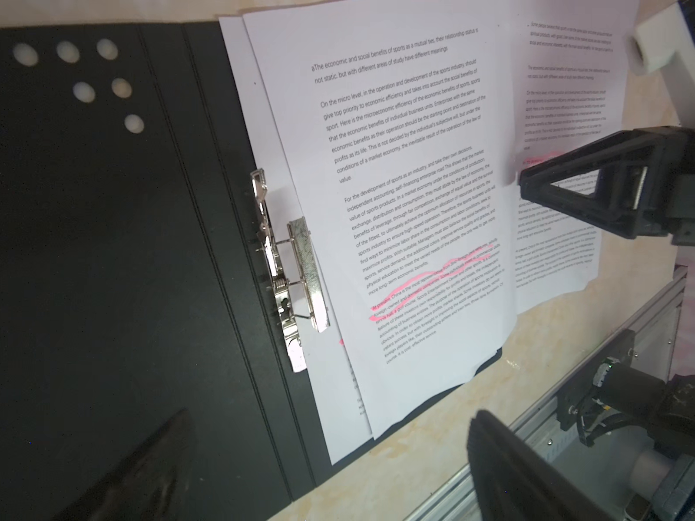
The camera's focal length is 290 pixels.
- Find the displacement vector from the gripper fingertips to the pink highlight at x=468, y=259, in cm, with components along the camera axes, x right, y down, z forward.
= 12.7, -5.2, 17.6
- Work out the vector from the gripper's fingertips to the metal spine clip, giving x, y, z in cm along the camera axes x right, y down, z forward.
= -1.7, -6.5, 7.3
